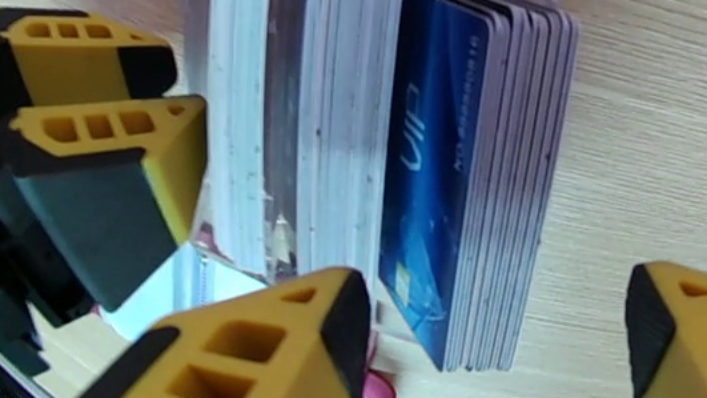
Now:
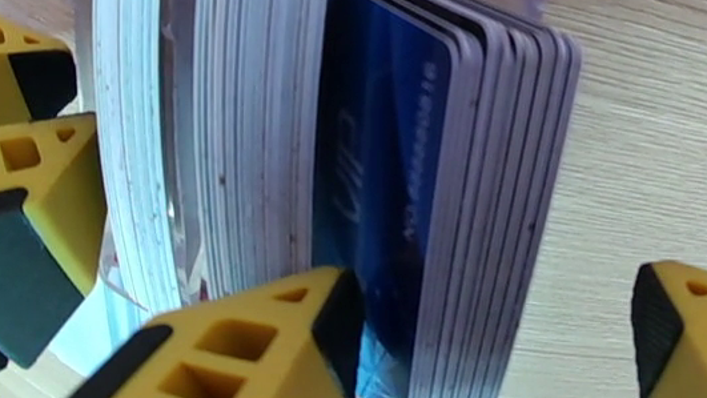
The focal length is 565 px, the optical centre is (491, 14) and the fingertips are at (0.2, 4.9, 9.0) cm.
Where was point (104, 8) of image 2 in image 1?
[221, 7]
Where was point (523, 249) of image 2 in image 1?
[542, 175]
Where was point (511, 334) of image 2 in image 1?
[535, 249]
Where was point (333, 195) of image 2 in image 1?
[399, 153]
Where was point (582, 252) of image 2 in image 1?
[602, 229]
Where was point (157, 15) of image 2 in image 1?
[266, 12]
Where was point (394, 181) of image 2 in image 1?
[448, 127]
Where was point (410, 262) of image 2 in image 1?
[459, 187]
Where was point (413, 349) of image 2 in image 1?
[456, 264]
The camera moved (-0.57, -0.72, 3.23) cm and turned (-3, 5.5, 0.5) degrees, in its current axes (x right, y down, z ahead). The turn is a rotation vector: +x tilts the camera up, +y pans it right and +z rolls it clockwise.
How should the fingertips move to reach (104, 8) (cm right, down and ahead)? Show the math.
Same point in image 1: (221, 7)
Lens distortion: too large to triangulate
Depth ≈ 8.5 cm
Right of the camera ≈ -7.2 cm
Down from the camera ≈ -0.1 cm
Offset = (right, down, depth) - fingertips = (-7.2, -0.1, 8.5) - (0.2, 4.9, 9.0) = (-7.4, -5.0, -0.5) cm
If I closed now, would that point be between the fingertips? no
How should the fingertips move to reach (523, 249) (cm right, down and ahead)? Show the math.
Same point in image 1: (542, 175)
Lens distortion: too large to triangulate
Depth ≈ 7.4 cm
Right of the camera ≈ 0.5 cm
Down from the camera ≈ 3.3 cm
Offset = (right, down, depth) - fingertips = (0.5, 3.3, 7.4) - (0.2, 4.9, 9.0) = (0.3, -1.6, -1.6) cm
If I closed now, would that point be between the fingertips? no
